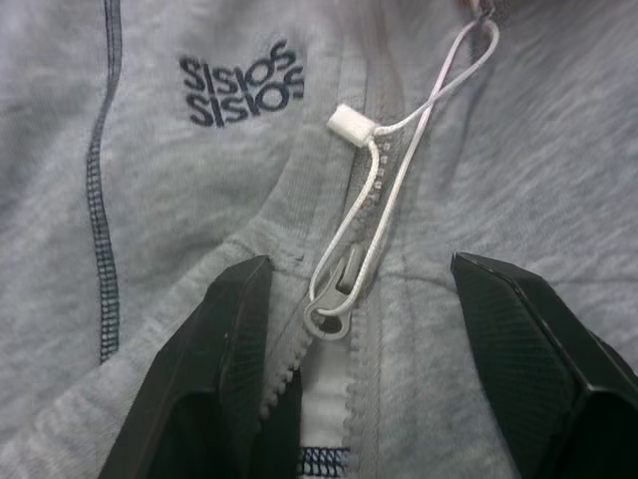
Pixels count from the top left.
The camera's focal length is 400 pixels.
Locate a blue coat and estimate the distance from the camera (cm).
I can't spot any blue coat.
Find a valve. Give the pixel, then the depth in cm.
I don't see any valve in this image.
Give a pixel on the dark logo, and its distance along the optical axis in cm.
(240, 81), 12 centimeters
